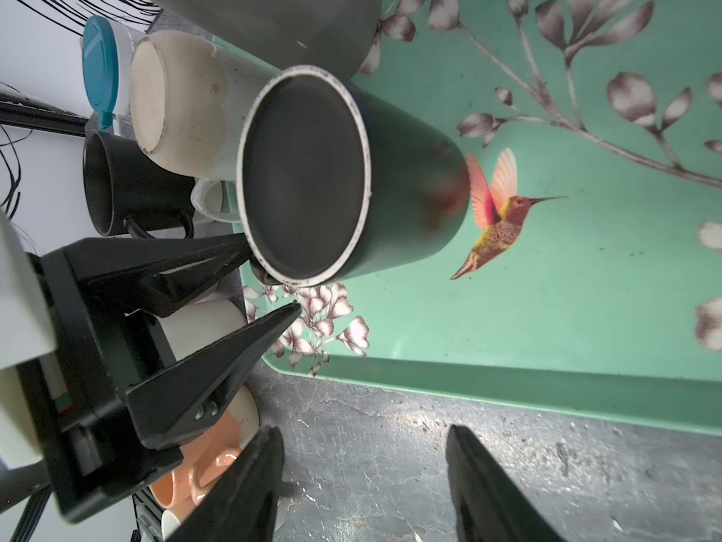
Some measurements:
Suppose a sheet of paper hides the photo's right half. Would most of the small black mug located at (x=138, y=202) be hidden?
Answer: no
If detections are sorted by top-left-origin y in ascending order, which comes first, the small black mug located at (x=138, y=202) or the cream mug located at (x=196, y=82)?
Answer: the cream mug
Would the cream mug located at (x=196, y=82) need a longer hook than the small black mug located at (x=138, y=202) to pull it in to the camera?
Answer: no
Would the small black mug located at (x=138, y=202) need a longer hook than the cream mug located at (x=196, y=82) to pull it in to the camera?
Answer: yes
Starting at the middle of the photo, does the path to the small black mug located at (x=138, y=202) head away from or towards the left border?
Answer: towards
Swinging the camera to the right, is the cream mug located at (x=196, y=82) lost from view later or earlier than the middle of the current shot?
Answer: earlier
